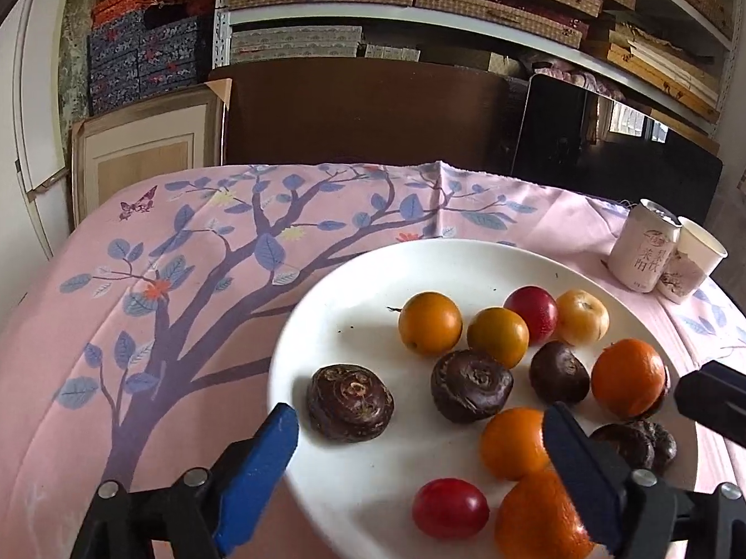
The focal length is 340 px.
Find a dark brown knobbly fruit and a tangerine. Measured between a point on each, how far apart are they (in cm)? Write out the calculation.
Dark brown knobbly fruit: pixel (347, 401), depth ≈ 14.8 cm
Tangerine: pixel (431, 321), depth ≈ 18.5 cm
Offset across the image ≈ 5.3 cm
Depth offset = 18.5 - 14.8 = 3.7 cm
Distance = sqrt(offset across the image^2 + depth offset^2) = sqrt(5.3^2 + 3.7^2) = 6.5 cm
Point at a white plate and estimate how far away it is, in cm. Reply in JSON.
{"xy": [357, 491], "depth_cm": 13.6}
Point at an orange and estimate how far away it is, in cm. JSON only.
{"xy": [539, 529], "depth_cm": 10.3}
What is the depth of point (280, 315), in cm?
21.7
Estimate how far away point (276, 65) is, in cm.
70.8
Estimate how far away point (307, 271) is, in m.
0.257
